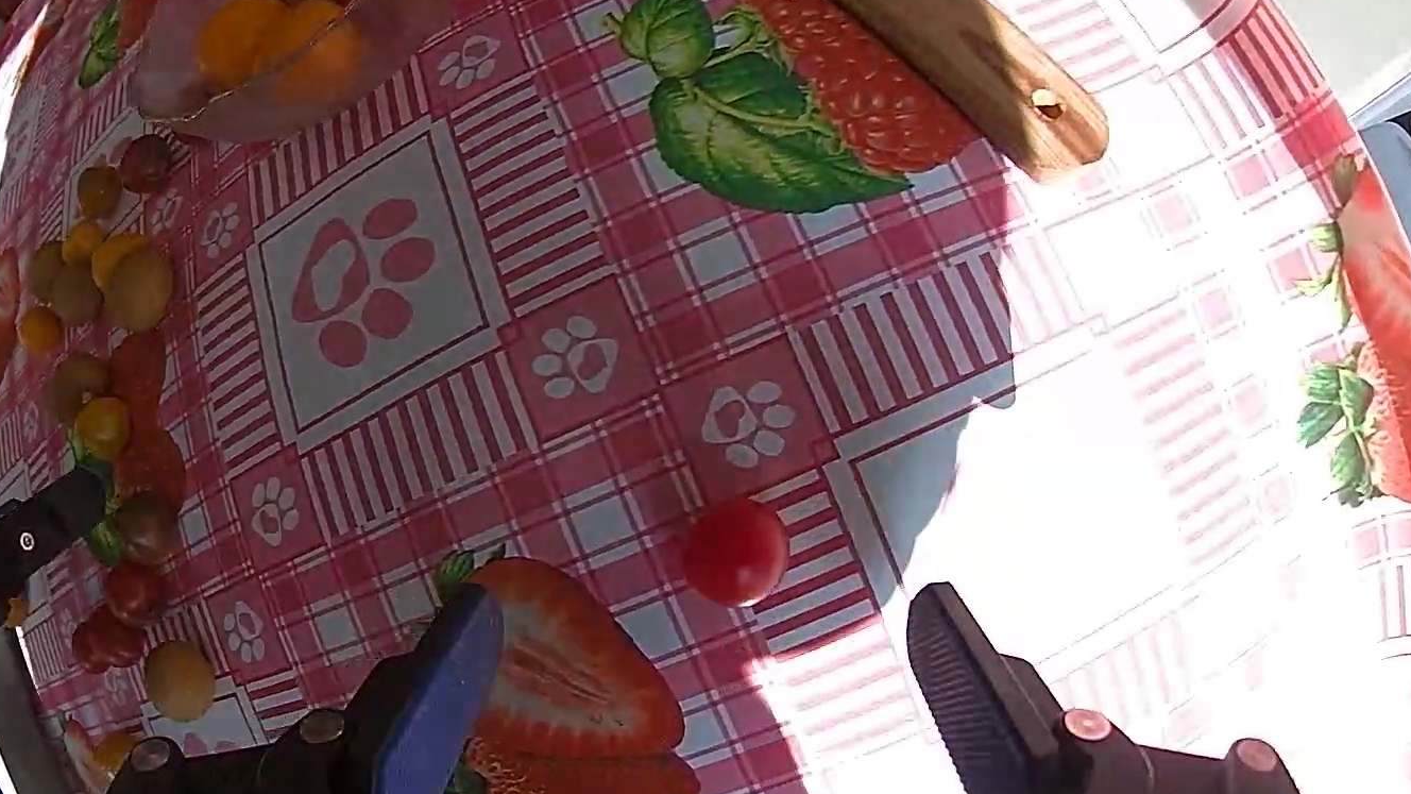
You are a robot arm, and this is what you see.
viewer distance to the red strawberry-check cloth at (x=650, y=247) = 14.3 cm.
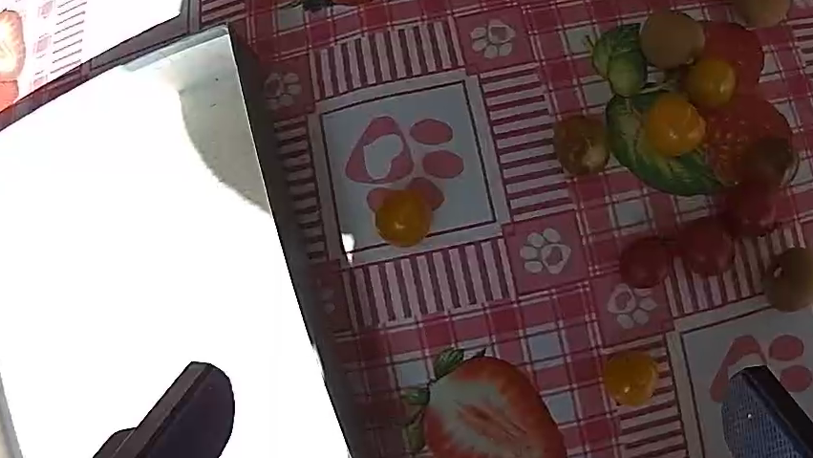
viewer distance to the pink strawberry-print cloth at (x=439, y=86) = 24.7 cm.
